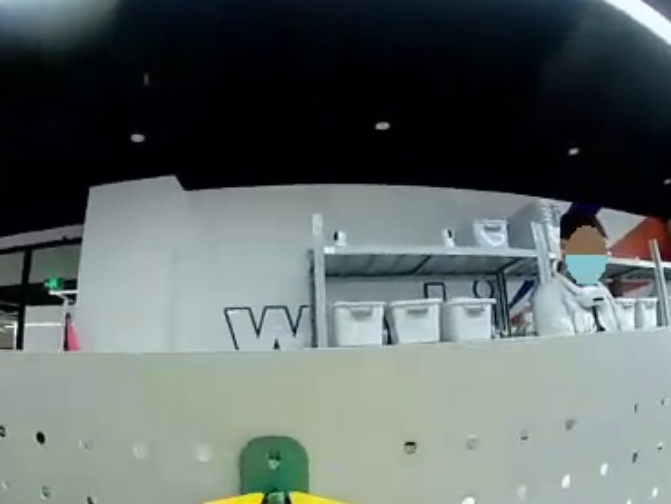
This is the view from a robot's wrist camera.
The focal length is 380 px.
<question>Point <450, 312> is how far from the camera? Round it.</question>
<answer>~2.3 meters</answer>
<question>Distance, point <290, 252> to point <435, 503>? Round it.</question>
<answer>~2.7 meters</answer>
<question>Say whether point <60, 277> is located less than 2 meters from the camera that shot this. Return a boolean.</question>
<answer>False</answer>
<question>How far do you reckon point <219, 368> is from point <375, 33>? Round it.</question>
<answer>~2.2 meters</answer>
